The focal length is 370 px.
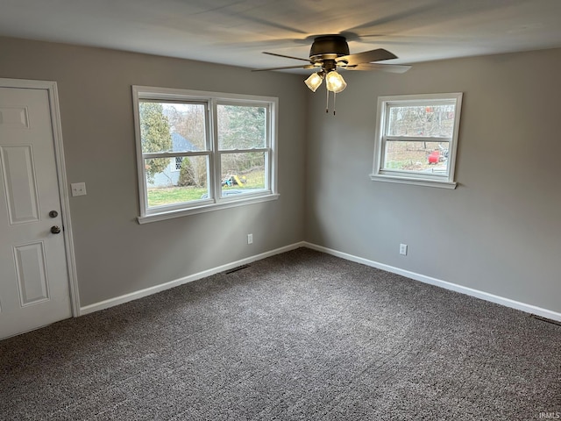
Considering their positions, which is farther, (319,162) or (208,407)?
(319,162)

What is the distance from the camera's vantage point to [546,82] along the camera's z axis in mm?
3100

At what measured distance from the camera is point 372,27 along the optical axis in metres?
2.32

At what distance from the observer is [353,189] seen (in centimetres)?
461

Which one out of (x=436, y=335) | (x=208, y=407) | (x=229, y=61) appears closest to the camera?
(x=208, y=407)

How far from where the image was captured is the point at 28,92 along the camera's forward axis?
9.29 ft

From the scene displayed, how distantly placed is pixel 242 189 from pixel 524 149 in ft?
9.65

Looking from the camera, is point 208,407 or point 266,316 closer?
point 208,407

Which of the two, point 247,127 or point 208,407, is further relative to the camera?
point 247,127

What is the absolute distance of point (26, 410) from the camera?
7.37 feet

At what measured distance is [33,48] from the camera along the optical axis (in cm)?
279

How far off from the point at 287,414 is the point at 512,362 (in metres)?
1.74

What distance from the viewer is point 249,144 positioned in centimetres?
451

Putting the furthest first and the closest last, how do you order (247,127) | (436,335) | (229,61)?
1. (247,127)
2. (229,61)
3. (436,335)

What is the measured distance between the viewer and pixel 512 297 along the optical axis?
3.54 metres

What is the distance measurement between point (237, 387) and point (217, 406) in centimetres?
20

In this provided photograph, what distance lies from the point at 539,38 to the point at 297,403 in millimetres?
3022

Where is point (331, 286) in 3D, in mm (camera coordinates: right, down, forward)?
(556, 822, 4012)

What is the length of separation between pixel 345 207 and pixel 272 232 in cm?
102

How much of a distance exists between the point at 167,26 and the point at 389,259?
3369 mm

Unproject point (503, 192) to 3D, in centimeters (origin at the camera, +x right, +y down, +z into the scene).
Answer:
(209, -17, 346)

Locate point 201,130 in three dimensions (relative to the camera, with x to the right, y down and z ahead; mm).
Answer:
(-857, -867, 3998)

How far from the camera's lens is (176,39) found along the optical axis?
9.03 ft
